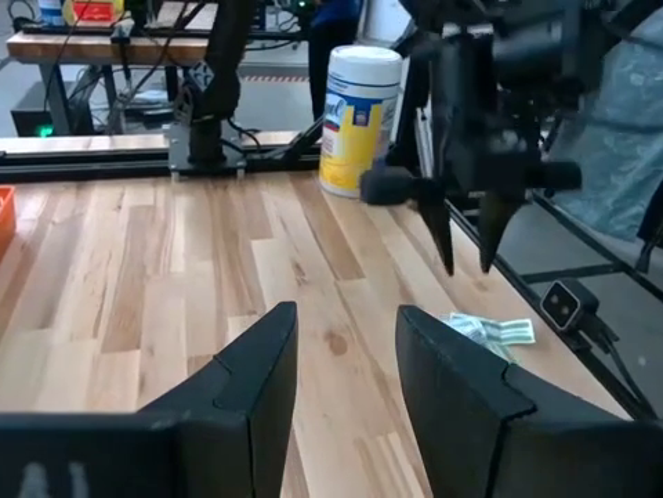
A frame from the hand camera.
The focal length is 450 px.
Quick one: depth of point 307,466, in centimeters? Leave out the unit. 36
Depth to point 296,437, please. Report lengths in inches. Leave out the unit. 15
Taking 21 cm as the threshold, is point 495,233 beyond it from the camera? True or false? True
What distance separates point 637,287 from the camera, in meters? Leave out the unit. 2.03
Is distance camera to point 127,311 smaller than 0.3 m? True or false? False
